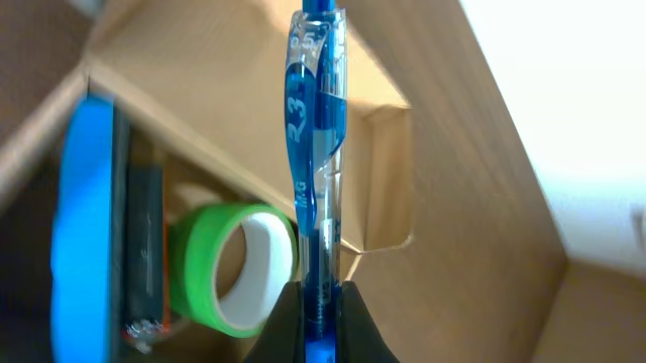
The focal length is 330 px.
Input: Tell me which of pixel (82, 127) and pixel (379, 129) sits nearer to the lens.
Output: pixel (82, 127)
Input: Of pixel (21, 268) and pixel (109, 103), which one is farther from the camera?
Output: pixel (21, 268)
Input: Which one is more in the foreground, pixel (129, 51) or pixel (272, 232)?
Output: pixel (129, 51)
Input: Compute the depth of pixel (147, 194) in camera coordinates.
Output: 18.7 cm
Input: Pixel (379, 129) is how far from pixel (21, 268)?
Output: 27.9 cm
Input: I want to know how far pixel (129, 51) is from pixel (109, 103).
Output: 3.5 cm
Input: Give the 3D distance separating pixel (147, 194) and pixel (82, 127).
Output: 4.7 cm
